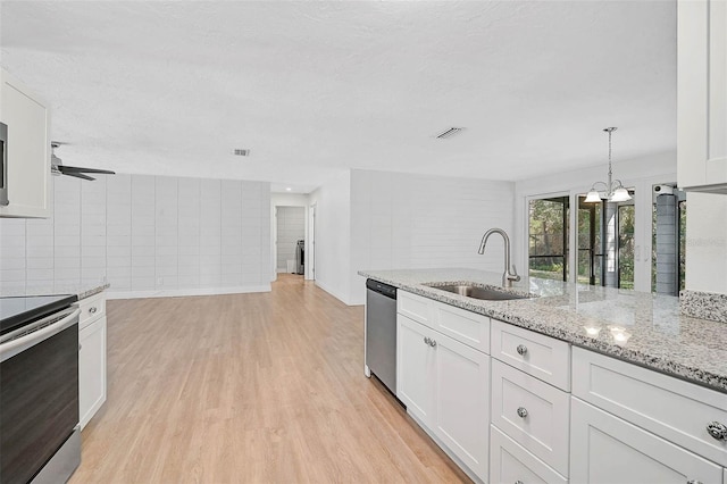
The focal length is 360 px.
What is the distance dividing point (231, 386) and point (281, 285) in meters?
5.72

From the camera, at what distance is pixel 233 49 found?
7.34 feet

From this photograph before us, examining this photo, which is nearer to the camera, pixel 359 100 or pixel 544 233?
pixel 359 100

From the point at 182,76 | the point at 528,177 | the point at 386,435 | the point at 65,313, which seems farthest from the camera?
the point at 528,177

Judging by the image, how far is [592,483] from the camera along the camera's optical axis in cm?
113

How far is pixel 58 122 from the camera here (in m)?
3.66

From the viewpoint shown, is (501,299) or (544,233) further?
(544,233)

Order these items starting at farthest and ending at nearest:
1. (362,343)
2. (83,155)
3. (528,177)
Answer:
(528,177)
(83,155)
(362,343)

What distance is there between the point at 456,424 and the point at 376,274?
141 centimetres

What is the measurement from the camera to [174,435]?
2.18 m

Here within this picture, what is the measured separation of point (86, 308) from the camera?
2160 mm

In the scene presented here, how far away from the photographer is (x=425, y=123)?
3.71 m

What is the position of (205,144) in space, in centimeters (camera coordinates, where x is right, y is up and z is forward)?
(-200, 122, 456)

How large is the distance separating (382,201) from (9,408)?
557 centimetres

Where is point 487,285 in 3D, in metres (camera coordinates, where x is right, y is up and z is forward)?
(0.81, -0.28, 2.34)

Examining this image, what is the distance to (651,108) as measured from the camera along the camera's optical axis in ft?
10.7

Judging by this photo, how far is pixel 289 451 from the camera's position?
2029mm

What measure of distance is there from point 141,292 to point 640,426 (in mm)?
7801

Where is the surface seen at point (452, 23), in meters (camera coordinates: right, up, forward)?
(0.49, 1.19, 1.97)

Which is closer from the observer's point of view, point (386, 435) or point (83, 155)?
point (386, 435)

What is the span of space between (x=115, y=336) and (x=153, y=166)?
3049 mm

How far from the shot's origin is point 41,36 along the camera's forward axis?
6.91ft

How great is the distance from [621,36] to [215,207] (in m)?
7.02
